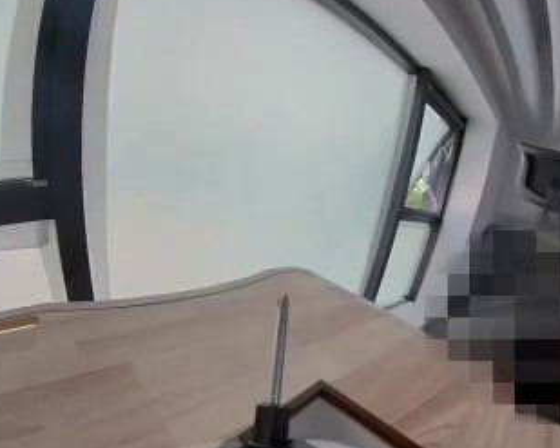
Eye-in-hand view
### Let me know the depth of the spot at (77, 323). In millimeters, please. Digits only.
344

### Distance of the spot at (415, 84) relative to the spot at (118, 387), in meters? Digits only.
2.009

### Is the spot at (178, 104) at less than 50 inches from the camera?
yes

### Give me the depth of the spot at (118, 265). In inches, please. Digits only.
31.6

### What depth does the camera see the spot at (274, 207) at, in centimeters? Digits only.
117.9

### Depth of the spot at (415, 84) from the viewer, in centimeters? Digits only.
161.9

